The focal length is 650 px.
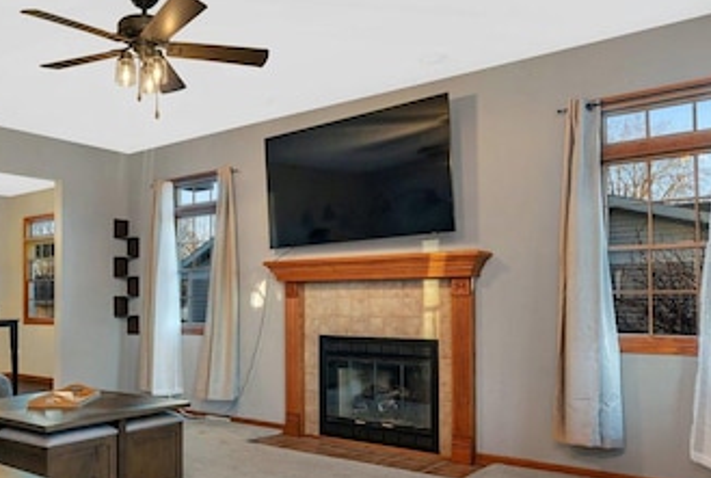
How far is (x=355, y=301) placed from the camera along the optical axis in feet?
16.5

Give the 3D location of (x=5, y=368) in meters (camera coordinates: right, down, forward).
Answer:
(-4.71, 1.73, 8.05)

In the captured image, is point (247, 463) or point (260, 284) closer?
point (247, 463)

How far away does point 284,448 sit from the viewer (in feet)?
14.9

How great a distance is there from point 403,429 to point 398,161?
6.29ft

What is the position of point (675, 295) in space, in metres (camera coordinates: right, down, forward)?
(1.79, 0.35, 4.11)

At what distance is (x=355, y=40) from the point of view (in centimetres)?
411

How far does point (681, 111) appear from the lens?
165 inches

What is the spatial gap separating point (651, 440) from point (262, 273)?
3.08m

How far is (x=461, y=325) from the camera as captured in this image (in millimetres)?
4549

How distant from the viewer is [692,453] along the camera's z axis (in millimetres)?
3731

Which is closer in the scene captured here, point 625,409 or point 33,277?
point 625,409

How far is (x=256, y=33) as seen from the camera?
12.9 feet

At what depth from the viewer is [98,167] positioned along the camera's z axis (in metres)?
6.31

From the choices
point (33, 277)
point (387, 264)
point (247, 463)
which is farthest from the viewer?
point (33, 277)

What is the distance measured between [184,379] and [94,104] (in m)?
2.61

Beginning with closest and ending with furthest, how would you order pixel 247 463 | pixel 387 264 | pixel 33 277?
pixel 247 463 < pixel 387 264 < pixel 33 277

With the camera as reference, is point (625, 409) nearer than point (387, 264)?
Yes

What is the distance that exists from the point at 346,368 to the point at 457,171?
1656mm

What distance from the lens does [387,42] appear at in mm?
4180

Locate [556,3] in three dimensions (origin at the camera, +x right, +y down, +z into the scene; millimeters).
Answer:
(1002, -1200, 3815)

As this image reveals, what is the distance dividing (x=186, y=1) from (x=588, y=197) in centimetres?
263

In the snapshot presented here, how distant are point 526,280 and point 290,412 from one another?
204 cm
